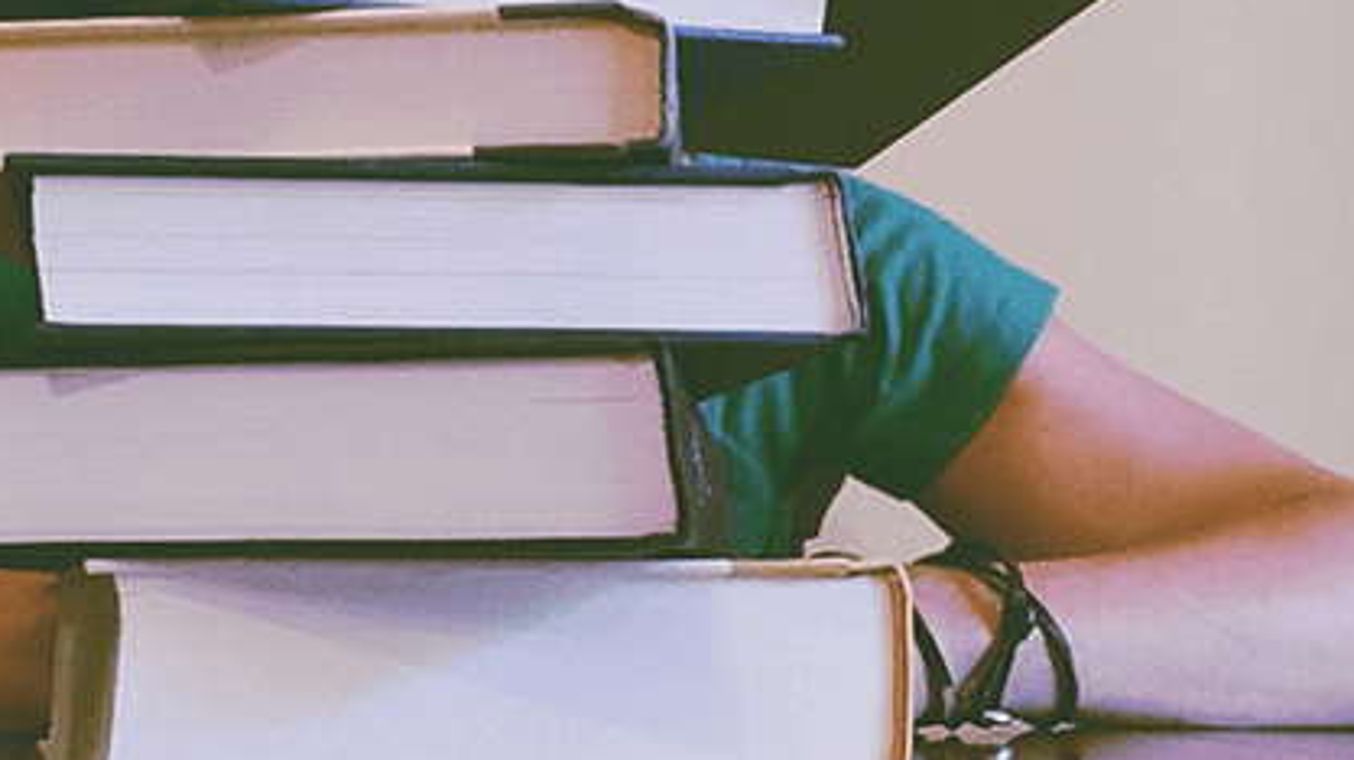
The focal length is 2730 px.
Prompt: Would you say the bottom white book at pixel (x=478, y=683) is behind the point at (x=1186, y=605), depth-wise, from the camera's view? Yes or no?
Response: no

Prompt: What is the direct line distance between the bottom white book at pixel (x=478, y=683) and the point at (x=63, y=310), in cm?
Response: 9.9 cm

Prompt: Roughly how far is the point at (x=1186, y=605) from the point at (x=540, y=521) in the actual scene, in cm?
Response: 27.1 cm

Prompt: Quick one: depth of the point at (x=443, y=475), in cm?
Response: 48.4 cm

Prompt: Give the depth of the point at (x=540, y=521) relative to the camera. Answer in cm.
Response: 48.6 cm

